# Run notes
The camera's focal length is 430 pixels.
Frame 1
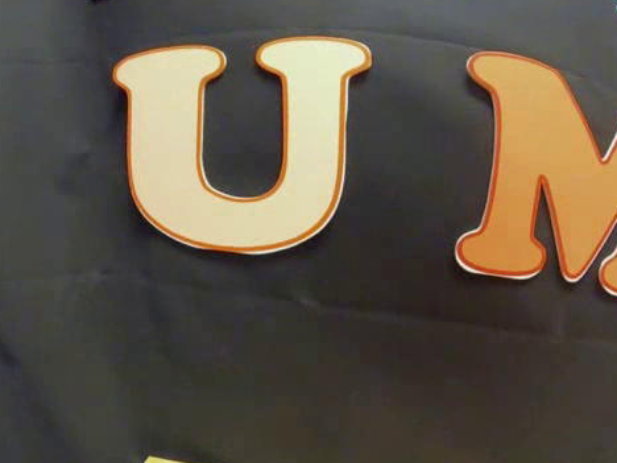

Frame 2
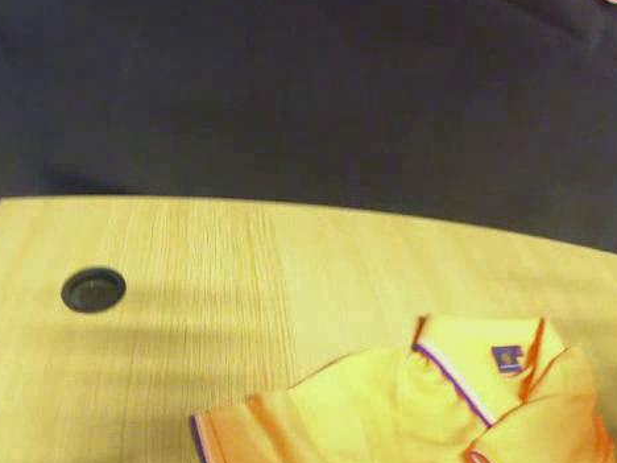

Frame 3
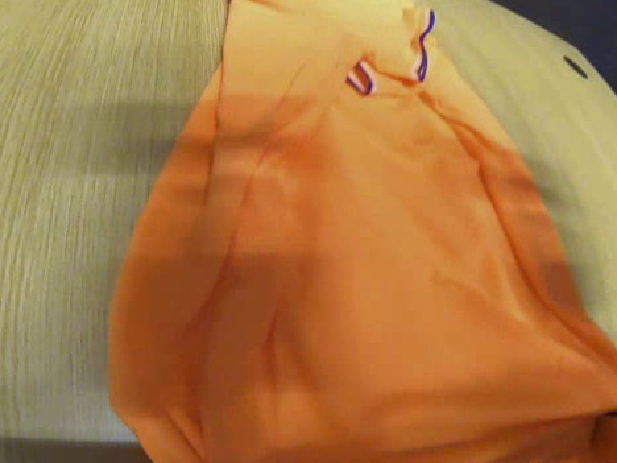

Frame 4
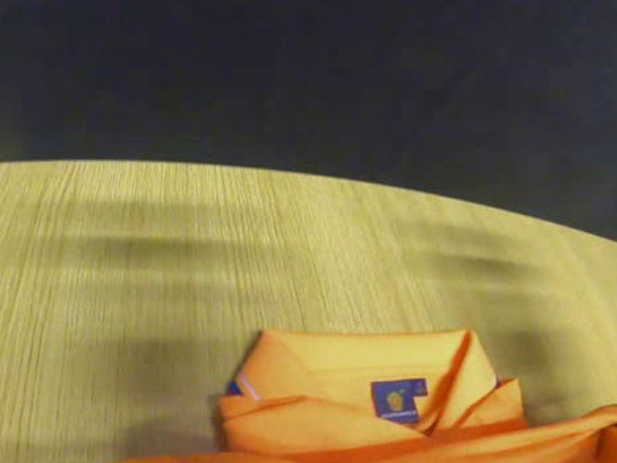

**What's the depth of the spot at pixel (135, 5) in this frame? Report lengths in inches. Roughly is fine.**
8

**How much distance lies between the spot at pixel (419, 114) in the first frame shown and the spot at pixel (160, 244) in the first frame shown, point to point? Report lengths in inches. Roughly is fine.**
16

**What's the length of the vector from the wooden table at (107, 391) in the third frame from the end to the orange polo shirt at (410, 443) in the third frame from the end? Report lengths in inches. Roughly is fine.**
9

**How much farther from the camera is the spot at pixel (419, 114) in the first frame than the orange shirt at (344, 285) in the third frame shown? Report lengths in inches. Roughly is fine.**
12

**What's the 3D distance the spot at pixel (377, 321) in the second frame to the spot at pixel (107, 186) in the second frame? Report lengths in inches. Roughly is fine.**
12

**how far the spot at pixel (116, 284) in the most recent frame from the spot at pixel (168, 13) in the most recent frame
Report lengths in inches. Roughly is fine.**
8

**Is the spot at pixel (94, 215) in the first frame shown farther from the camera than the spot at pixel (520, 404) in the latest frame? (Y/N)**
Y

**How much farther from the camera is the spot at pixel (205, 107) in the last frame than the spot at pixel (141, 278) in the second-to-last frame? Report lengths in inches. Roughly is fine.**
5

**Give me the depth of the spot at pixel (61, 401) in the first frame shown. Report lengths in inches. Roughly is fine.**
20

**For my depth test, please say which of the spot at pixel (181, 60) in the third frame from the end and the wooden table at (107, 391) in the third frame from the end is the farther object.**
spot at pixel (181, 60) in the third frame from the end

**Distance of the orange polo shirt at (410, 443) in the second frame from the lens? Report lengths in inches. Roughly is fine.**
10

